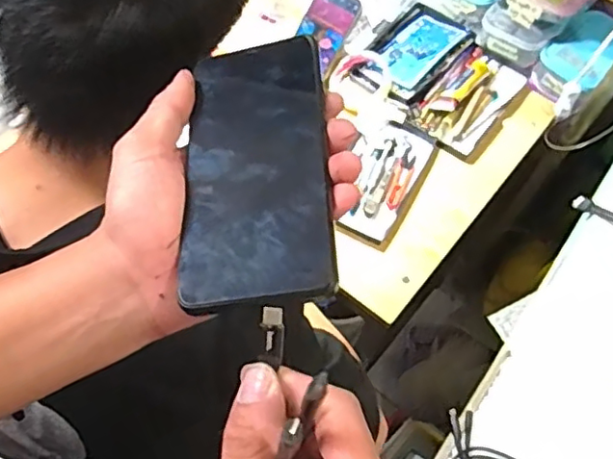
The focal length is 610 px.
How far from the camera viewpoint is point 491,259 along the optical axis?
1.319 metres

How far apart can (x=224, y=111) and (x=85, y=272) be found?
11.3 cm

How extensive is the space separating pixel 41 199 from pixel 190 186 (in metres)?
0.239

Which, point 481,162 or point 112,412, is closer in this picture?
point 112,412

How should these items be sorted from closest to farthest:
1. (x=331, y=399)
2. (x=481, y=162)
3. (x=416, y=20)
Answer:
1. (x=331, y=399)
2. (x=481, y=162)
3. (x=416, y=20)

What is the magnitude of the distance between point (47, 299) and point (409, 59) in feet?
2.537

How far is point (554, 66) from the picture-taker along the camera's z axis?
974 millimetres

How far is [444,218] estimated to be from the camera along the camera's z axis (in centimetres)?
86.8

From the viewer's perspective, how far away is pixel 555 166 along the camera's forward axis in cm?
120.0

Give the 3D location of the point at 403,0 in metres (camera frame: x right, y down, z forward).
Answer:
(0.146, -0.352, 0.954)

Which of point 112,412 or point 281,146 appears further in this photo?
point 112,412

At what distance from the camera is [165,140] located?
1.018 ft

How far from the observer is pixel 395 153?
0.899m

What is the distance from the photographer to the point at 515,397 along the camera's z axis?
676 mm

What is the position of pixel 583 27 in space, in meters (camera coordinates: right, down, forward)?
(0.419, -0.309, 0.969)

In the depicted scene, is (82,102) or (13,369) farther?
(82,102)

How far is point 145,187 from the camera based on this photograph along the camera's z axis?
28.9cm

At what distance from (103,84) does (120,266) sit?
204 millimetres

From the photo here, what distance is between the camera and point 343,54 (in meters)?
0.922

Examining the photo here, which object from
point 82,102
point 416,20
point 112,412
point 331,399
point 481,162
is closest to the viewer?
point 331,399

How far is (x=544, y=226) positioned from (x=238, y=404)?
1.085m

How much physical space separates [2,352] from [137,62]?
23.5 centimetres

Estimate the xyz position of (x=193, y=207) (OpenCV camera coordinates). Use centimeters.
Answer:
(-5.7, -1.1, 30.2)
